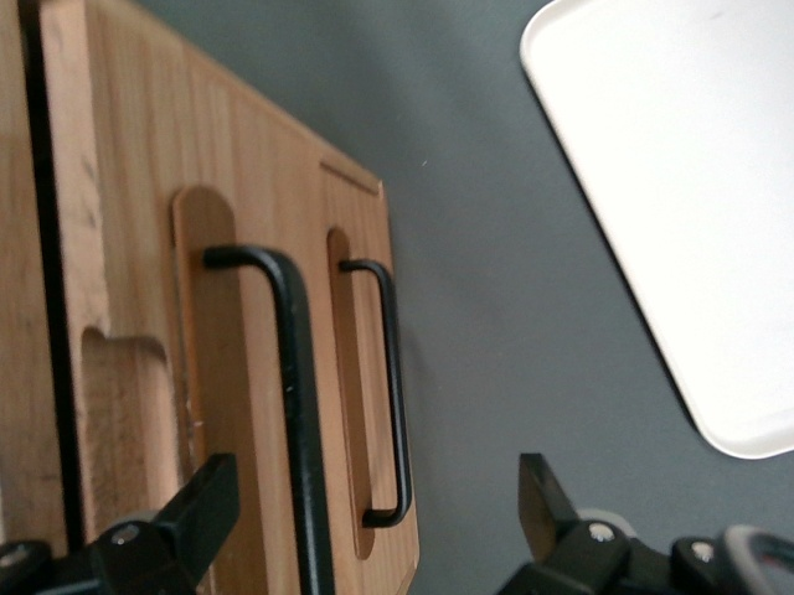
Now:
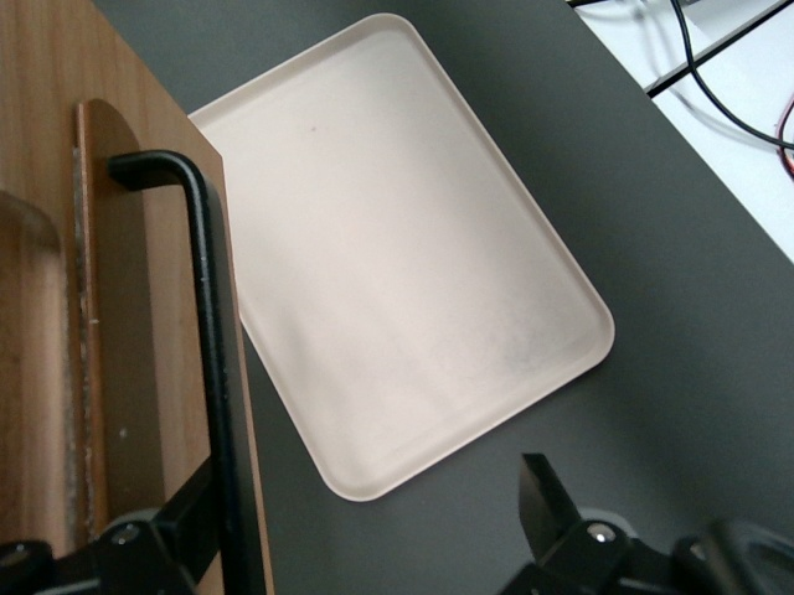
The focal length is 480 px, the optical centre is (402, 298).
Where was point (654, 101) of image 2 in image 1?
out of view
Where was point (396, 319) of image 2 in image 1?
out of view
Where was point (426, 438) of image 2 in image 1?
out of view
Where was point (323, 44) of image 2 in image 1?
out of view
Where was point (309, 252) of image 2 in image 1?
[700, 171]
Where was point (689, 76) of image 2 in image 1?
out of view
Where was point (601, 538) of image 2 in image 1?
on the gripper
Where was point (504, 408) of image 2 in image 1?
out of view
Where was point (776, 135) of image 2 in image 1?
out of view
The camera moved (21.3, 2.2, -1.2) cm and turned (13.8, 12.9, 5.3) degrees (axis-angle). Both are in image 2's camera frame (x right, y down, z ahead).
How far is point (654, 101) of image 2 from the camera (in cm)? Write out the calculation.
In image 1: out of view, so can't triangulate
Depth by eye ~ 43.4 cm
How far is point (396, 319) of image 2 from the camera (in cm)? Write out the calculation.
In image 1: out of view, so can't triangulate
Depth by eye ~ 40.8 cm
